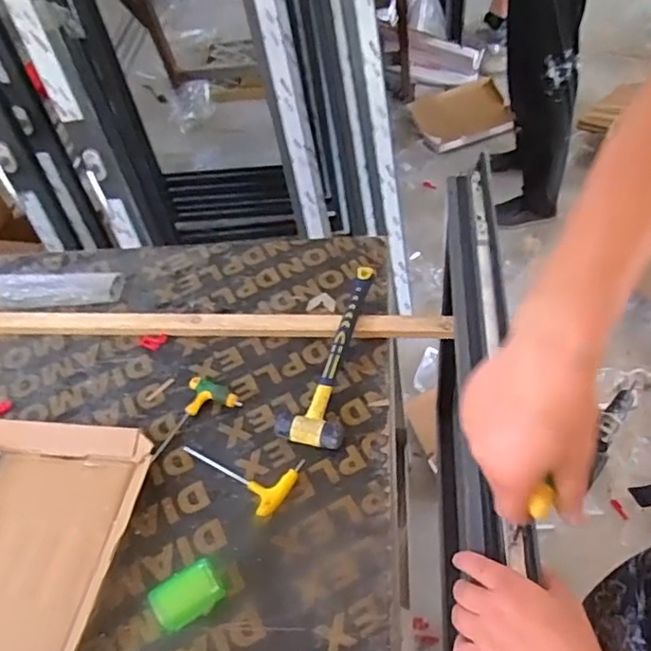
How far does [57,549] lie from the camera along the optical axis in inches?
25.60

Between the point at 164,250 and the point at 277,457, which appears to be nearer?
the point at 277,457

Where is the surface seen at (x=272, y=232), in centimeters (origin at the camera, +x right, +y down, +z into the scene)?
(-18.0, -33.6, 221.0)

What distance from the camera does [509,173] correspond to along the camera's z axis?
219.5cm

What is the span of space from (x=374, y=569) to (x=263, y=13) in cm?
131.0

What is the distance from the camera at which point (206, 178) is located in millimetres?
2559

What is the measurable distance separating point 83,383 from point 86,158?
2.836ft

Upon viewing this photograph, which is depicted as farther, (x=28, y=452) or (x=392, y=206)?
(x=392, y=206)

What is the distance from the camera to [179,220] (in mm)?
2312

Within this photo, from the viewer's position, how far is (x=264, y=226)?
2.24 metres

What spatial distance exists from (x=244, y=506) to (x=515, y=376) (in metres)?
0.42

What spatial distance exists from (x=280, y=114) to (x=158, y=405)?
1.04m

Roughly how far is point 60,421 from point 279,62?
1069mm

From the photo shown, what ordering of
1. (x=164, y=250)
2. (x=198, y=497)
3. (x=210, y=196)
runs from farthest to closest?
(x=210, y=196), (x=164, y=250), (x=198, y=497)

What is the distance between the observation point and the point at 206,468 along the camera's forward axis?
686 millimetres

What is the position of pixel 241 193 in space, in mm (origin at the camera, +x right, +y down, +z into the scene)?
(-321, -523, 2441)

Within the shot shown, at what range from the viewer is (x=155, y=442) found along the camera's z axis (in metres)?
0.72

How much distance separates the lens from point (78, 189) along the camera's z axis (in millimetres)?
1801

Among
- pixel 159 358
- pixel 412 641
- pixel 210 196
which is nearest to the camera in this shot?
pixel 159 358

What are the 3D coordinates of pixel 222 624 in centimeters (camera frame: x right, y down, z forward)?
(-10.1, 30.3, 57.2)

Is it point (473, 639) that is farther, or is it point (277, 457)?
point (277, 457)

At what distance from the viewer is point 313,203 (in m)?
1.71

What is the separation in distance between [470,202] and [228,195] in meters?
1.74
